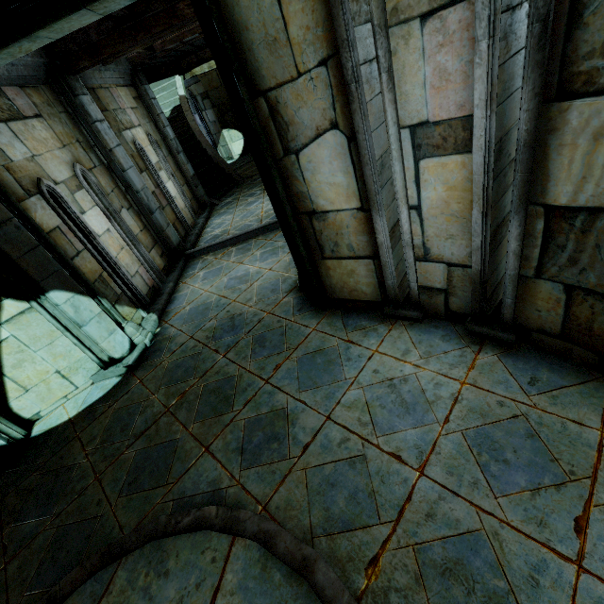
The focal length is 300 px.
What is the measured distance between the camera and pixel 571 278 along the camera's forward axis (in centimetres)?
227

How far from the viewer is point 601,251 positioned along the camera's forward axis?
203 centimetres

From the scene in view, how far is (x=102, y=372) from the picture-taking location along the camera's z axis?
4.64m

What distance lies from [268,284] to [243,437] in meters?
2.79

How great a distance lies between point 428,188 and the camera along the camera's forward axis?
2588 millimetres

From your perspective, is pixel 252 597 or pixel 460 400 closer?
pixel 252 597

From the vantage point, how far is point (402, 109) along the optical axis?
2.31 m

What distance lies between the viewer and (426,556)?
200 centimetres

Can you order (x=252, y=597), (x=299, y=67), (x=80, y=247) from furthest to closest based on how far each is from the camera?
(x=80, y=247) → (x=299, y=67) → (x=252, y=597)

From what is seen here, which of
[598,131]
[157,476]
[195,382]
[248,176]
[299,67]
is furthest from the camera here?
[248,176]

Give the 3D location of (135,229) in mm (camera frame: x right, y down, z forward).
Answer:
(-3406, -1476, 6176)

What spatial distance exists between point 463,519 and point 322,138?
3.22m

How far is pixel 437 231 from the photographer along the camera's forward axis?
9.19 ft

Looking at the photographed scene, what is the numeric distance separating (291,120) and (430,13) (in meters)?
1.28

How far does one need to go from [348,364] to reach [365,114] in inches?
95.9

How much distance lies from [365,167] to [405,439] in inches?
95.3

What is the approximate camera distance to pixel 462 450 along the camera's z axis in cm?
240

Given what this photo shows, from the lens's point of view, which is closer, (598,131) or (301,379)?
(598,131)

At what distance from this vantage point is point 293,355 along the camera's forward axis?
3807 millimetres

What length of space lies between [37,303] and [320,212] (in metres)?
3.80

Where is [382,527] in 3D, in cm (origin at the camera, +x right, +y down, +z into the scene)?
(58, 163, 219)

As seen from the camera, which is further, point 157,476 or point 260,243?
point 260,243

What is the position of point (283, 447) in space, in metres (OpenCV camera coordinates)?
(-0.18, 1.40, 2.90)
